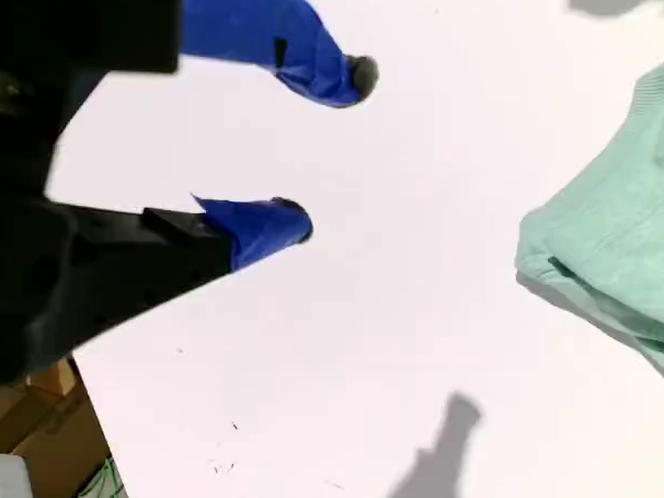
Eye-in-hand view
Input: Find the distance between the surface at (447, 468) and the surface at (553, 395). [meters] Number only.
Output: 0.056
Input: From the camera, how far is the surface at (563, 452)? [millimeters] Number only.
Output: 172
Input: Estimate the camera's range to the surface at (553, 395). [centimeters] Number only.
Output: 17.9
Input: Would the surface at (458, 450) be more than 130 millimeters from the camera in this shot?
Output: yes
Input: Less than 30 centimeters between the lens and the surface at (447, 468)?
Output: yes
